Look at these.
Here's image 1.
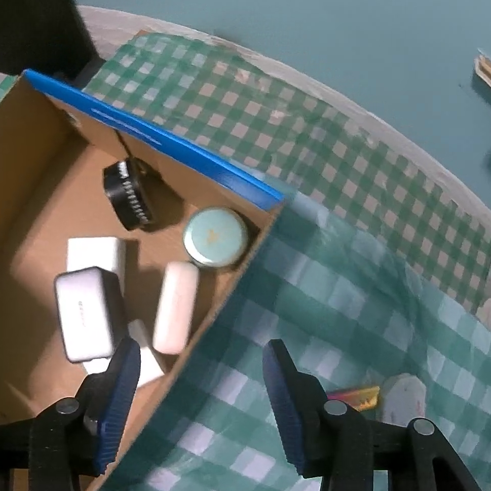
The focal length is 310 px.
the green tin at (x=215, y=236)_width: 4.5 centimetres
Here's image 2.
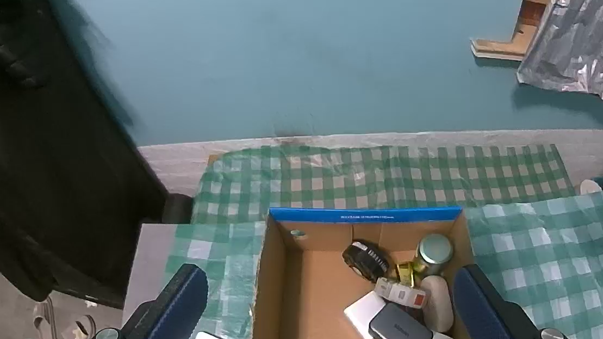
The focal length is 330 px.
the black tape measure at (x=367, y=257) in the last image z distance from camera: 38.6 centimetres
